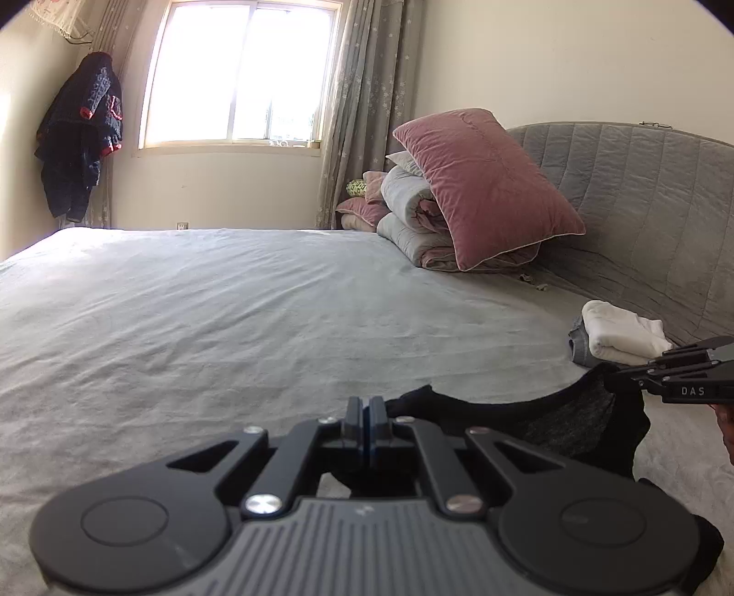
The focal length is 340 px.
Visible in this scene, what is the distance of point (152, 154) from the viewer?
1.88 metres

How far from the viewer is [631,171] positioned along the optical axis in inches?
31.04

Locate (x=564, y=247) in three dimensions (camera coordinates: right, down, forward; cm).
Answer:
(70.1, -26.6, 103.9)

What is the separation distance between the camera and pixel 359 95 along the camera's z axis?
2067 millimetres

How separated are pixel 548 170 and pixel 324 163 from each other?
154.4cm

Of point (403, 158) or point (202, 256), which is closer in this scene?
point (202, 256)

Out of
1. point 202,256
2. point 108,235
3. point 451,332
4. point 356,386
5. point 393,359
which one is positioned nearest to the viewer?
point 356,386

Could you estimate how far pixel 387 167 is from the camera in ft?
7.82

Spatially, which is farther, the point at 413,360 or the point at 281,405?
the point at 413,360

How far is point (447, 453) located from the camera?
8.2cm

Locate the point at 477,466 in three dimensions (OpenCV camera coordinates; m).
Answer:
(0.030, 0.038, 0.081)

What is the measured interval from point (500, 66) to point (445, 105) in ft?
1.95

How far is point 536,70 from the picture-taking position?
1160 millimetres

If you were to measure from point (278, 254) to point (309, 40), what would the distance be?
2.26 metres

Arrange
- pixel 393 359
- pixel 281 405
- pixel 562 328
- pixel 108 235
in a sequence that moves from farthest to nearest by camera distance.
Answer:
1. pixel 108 235
2. pixel 562 328
3. pixel 393 359
4. pixel 281 405

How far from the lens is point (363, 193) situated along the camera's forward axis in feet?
6.79

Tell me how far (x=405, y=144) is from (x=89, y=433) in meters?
1.21

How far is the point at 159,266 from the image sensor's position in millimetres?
778

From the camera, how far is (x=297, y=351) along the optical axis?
18.61 inches

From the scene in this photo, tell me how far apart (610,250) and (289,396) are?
3.367 feet

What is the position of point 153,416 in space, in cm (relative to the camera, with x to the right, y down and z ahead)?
(-21.7, 9.6, 29.7)

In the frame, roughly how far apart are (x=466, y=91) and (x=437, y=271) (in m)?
1.49

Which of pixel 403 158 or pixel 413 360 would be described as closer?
pixel 413 360
